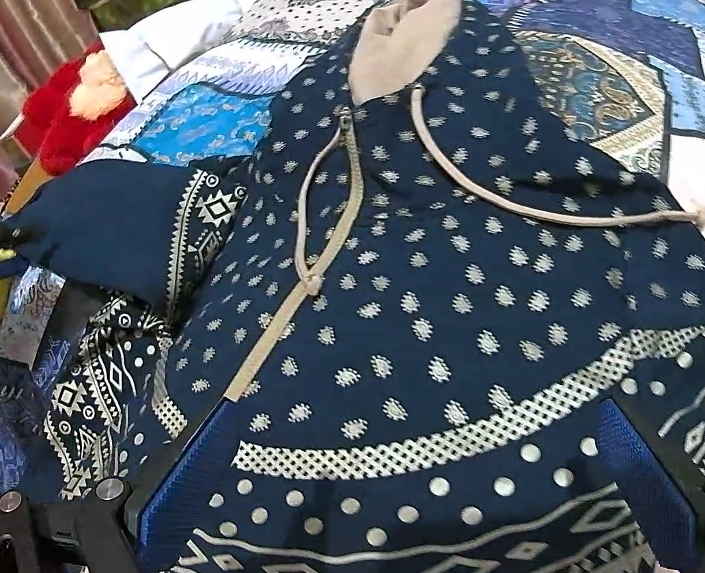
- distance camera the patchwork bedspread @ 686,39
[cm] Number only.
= 29.7
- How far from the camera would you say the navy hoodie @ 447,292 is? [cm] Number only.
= 22.2
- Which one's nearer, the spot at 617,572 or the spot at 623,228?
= spot at 617,572
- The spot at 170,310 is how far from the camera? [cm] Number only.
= 32.5
